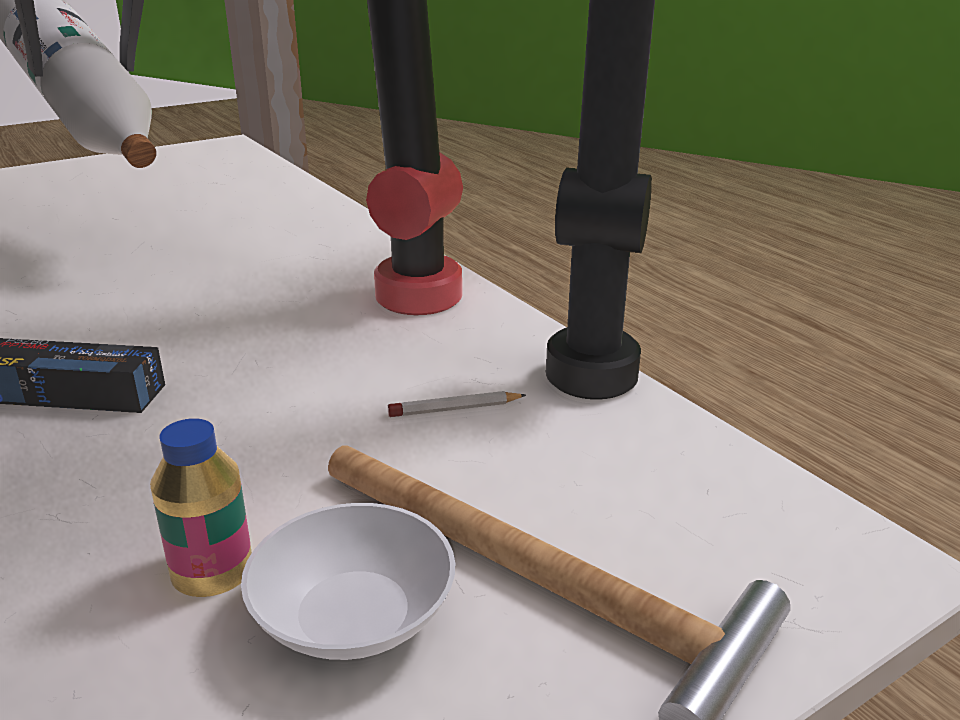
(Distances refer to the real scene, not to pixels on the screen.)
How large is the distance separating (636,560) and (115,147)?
0.673 metres

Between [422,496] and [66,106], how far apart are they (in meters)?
0.609

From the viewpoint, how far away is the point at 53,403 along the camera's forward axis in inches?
28.19

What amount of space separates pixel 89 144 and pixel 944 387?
1.950m

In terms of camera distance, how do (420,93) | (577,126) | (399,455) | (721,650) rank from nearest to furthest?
(721,650) < (399,455) < (420,93) < (577,126)

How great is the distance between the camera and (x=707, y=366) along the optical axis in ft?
7.174

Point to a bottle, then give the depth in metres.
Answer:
[200, 510], 0.499 metres

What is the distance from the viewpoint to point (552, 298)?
8.342 ft

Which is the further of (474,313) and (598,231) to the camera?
(474,313)

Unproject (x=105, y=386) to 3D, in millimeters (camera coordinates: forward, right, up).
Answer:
(702, -300, -21)

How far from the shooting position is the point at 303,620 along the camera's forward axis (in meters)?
0.506

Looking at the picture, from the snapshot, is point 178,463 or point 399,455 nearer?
point 178,463

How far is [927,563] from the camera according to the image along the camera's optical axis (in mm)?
557

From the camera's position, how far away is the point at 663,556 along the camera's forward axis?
0.562 metres

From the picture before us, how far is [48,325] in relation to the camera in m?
0.852

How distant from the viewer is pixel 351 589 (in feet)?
1.735

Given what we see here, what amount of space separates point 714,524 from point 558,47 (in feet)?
12.369

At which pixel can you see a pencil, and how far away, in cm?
(451, 403), 71.1 cm

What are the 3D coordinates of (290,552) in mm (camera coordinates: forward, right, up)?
(533, -115, -117)
